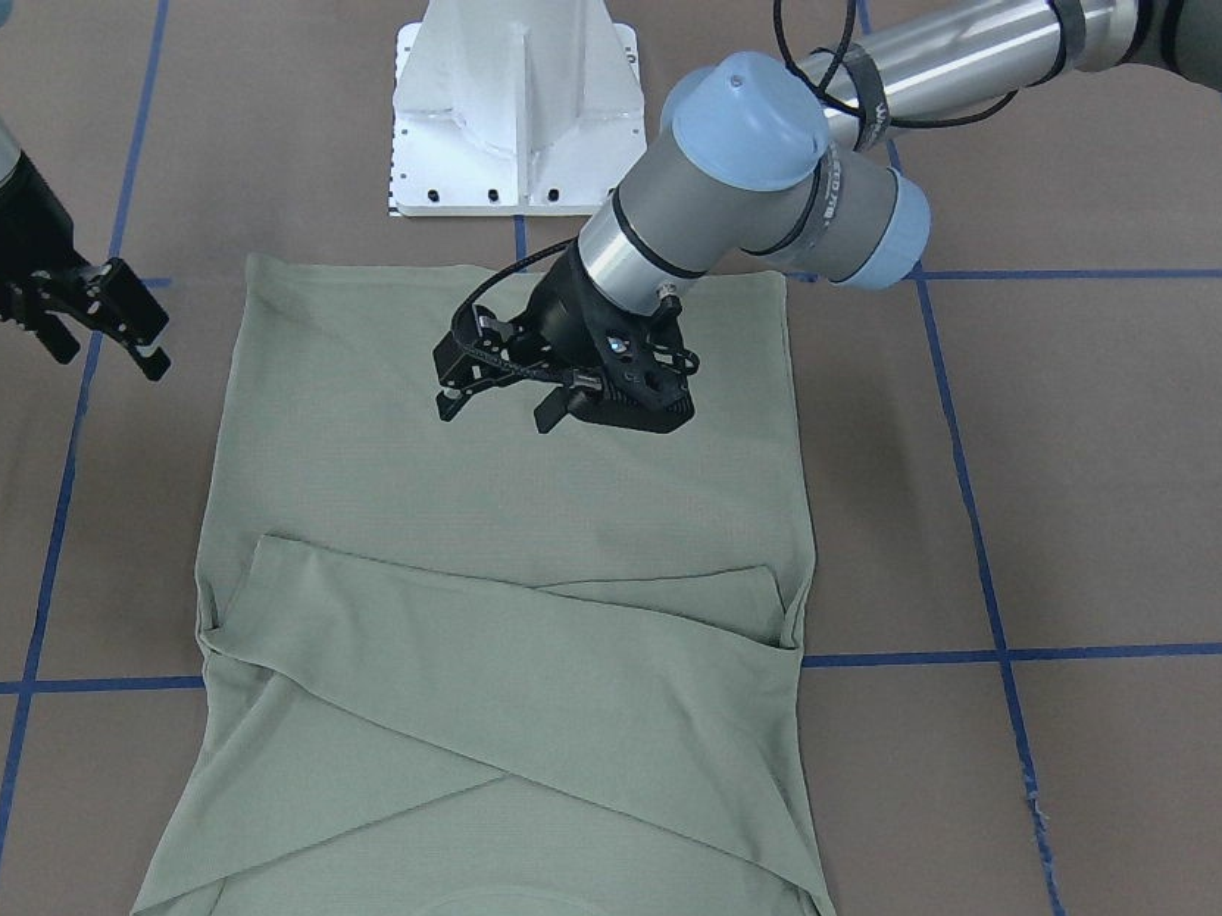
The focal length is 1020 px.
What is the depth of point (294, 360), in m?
0.945
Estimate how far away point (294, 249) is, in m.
1.009
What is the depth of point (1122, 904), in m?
0.778
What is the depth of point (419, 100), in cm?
105.1
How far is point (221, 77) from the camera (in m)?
1.089
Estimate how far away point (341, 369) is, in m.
0.941
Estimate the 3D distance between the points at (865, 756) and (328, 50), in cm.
93.1
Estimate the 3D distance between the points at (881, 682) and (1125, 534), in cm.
27.8
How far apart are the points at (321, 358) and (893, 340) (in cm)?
54.9
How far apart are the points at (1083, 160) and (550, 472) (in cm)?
70.0
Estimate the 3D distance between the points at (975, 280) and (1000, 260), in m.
0.041
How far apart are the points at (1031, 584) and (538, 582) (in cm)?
42.9
